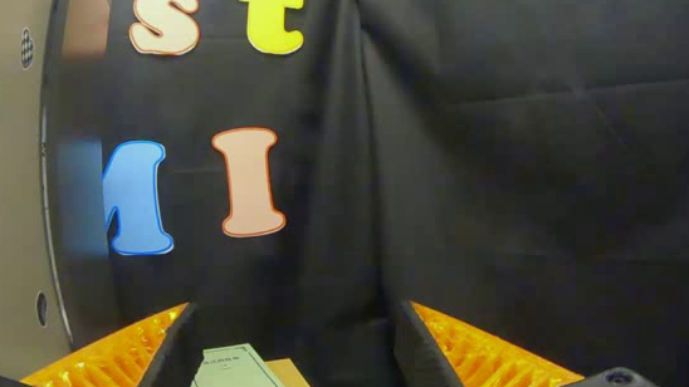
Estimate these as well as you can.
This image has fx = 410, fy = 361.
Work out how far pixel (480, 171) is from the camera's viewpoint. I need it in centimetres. 76.6cm
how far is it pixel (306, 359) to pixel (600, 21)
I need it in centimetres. 110.2cm
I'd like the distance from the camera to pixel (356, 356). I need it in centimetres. 98.3cm
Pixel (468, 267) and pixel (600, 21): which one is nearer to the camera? pixel (600, 21)
